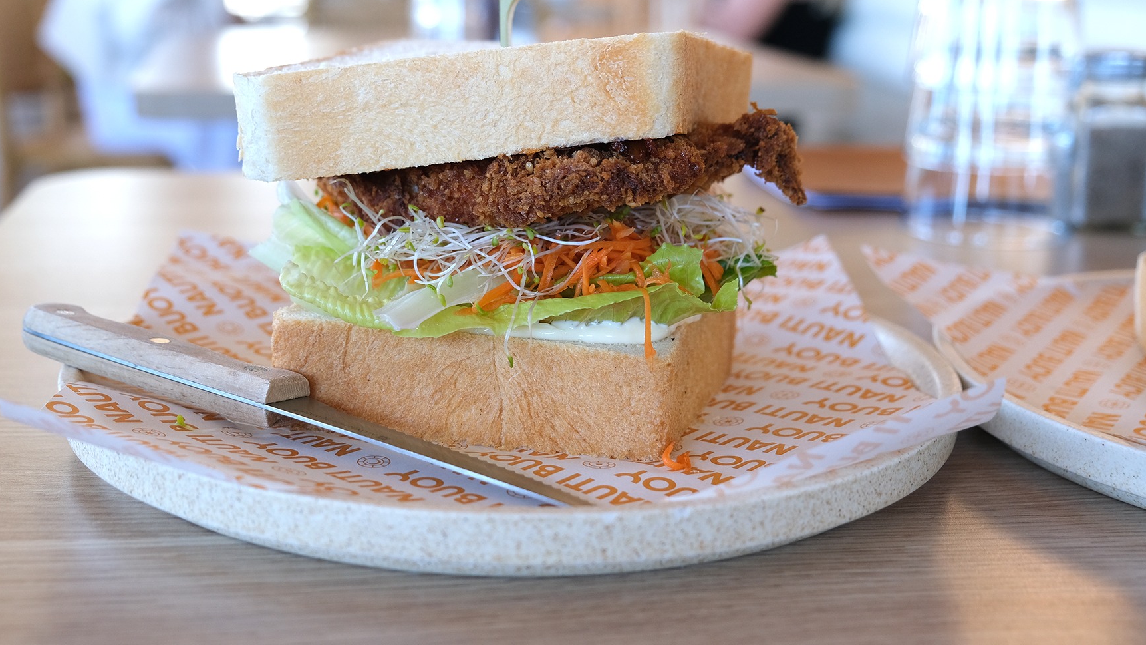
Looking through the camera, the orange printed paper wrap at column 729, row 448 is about 0.390 metres away.
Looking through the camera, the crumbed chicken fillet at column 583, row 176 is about 0.392 metres away.
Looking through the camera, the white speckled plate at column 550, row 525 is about 0.315 metres away.
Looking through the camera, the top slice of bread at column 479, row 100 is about 0.393 metres away.
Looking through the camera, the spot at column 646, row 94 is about 0.387 metres away.
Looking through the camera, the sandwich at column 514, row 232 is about 0.413 metres away.
